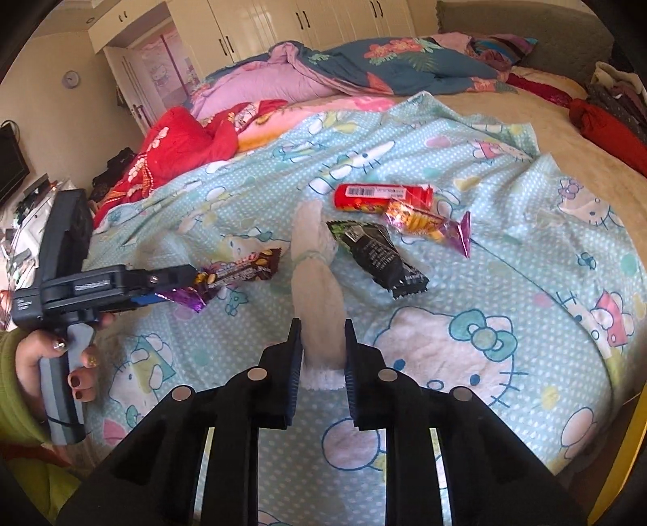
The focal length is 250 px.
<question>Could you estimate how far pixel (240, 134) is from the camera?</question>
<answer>Around 49.3 centimeters</answer>
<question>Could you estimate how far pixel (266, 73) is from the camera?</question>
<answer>Around 85.7 centimeters</answer>
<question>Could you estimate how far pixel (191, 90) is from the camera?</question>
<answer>Around 241.7 centimeters</answer>
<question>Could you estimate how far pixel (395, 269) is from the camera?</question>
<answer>Around 14.8 centimeters</answer>
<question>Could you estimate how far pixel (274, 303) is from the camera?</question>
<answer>Around 18.5 centimeters</answer>
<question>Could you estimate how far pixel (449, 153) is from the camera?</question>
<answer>Around 25.9 centimeters</answer>
